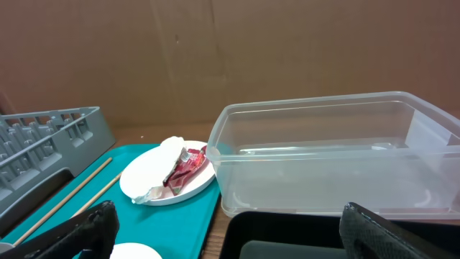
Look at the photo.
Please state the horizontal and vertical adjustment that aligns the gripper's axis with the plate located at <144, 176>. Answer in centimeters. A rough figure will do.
left 15 centimeters; down 18 centimeters
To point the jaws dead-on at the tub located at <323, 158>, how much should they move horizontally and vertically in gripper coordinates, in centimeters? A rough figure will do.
right 11 centimeters; down 7 centimeters
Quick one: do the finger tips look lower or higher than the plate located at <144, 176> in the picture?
lower
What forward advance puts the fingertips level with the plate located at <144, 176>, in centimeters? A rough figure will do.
28 centimeters
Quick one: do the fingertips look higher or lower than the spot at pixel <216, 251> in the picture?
higher
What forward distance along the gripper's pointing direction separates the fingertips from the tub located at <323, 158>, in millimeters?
159 millimeters
